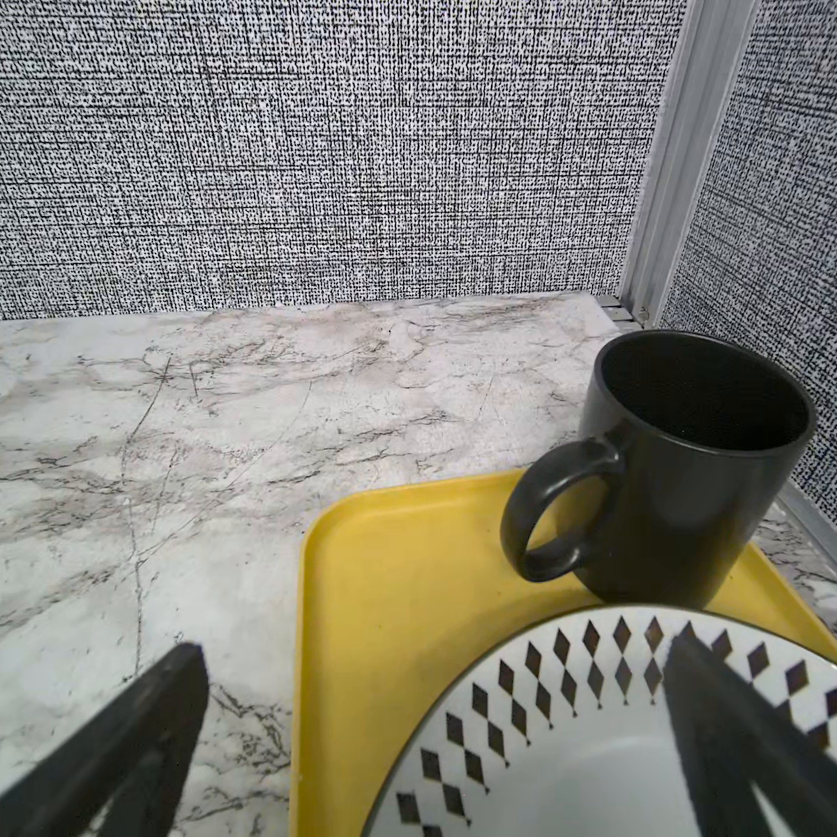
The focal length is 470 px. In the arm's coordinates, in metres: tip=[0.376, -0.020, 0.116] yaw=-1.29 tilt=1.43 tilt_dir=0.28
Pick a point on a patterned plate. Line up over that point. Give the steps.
Patterned plate: at (542, 725)
Spot straight below the gripper: (436, 813)
Offset right in the picture: about 0.037 m
Offset up in the picture: about 0.029 m
Picture right, in the arm's axes = (cos(yaw), sin(yaw)) = (cos(-1.29), sin(-1.29)) = (0.277, -0.961)
Picture up, in the arm's axes = (-sin(yaw), cos(yaw)) = (0.961, 0.277)
Move = offset right * picture right + offset up * picture up = 0.037 * (0.277, -0.961) + 0.029 * (0.961, 0.277) = (0.038, -0.028) m
New position = tip + move = (0.376, -0.020) + (0.038, -0.028) = (0.414, -0.048) m
Distance to move = sqrt(0.038^2 + (-0.028)^2) = 0.047 m
Lined up already (within 0.02 m)? 0.047 >= 0.02, so no
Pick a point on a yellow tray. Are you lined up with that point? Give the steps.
Yellow tray: at (398, 580)
Spot straight below the gripper: (436, 813)
Offset right in the picture: about -0.019 m
Offset up in the picture: about 0.093 m
Picture right, in the arm's axes = (cos(yaw), sin(yaw)) = (cos(-1.29), sin(-1.29)) = (0.277, -0.961)
Picture up, in the arm's axes = (-sin(yaw), cos(yaw)) = (0.961, 0.277)
Move = offset right * picture right + offset up * picture up = -0.019 * (0.277, -0.961) + 0.093 * (0.961, 0.277) = (0.084, 0.044) m
New position = tip + move = (0.376, -0.020) + (0.084, 0.044) = (0.460, 0.024) m
Distance to move = sqrt(0.084^2 + 0.044^2) = 0.095 m
Lined up (within 0.02 m)? 0.095 >= 0.02, so no
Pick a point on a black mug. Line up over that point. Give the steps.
Black mug: at (686, 470)
Spot straight below the gripper: (436, 813)
Offset right in the picture: about 0.090 m
Offset up in the picture: about 0.077 m
Picture right, in the arm's axes = (cos(yaw), sin(yaw)) = (cos(-1.29), sin(-1.29)) = (0.277, -0.961)
Picture up, in the arm's axes = (-sin(yaw), cos(yaw)) = (0.961, 0.277)
Move = offset right * picture right + offset up * picture up = 0.090 * (0.277, -0.961) + 0.077 * (0.961, 0.277) = (0.099, -0.065) m
New position = tip + move = (0.376, -0.020) + (0.099, -0.065) = (0.475, -0.085) m
Distance to move = sqrt(0.099^2 + (-0.065)^2) = 0.118 m
Lined up already (within 0.02 m)? 0.118 >= 0.02, so no
